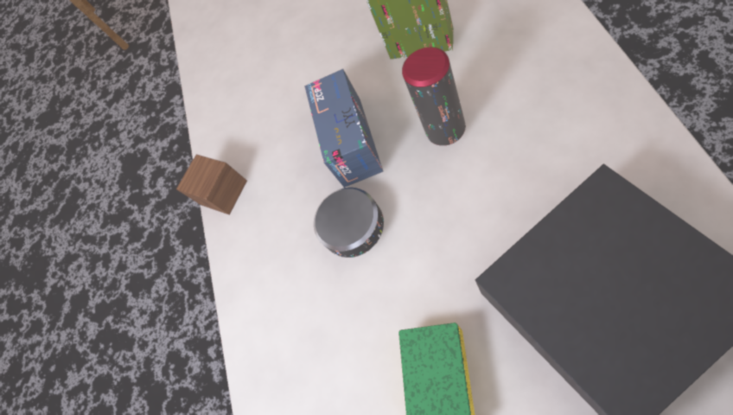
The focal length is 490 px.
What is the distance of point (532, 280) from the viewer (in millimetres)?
476

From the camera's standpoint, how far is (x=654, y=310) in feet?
1.42

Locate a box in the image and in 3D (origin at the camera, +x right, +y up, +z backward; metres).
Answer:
(342, 129), at (-0.030, 0.097, -0.609)

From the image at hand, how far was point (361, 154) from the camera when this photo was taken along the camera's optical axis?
60.2 centimetres

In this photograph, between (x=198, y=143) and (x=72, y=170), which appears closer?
(x=198, y=143)

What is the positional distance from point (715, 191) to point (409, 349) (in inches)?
14.19

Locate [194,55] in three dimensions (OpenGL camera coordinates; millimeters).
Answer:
(-306, 270, -872)

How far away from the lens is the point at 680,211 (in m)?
0.52

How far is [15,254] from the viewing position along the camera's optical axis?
1701 mm

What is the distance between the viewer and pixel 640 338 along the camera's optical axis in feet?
1.40

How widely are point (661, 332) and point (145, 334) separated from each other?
1.34 metres

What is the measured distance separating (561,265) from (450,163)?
0.670ft

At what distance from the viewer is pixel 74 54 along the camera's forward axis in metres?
2.08

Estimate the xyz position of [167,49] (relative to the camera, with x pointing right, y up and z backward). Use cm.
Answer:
(-77.2, 61.1, -189.3)

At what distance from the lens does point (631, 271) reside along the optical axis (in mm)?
451

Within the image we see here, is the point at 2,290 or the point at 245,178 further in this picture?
the point at 2,290

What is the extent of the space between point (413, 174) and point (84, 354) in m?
1.29

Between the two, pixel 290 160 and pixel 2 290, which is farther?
pixel 2 290
